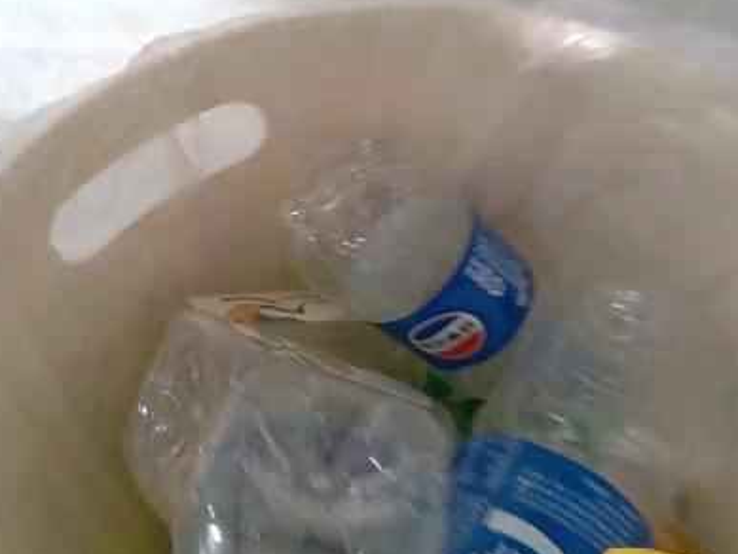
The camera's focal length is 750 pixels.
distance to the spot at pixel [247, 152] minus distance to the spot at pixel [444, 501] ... 11.1 cm
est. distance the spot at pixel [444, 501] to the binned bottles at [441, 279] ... 10.7 cm
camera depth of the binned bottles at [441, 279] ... 26.1 cm
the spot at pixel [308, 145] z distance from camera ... 28.1 cm
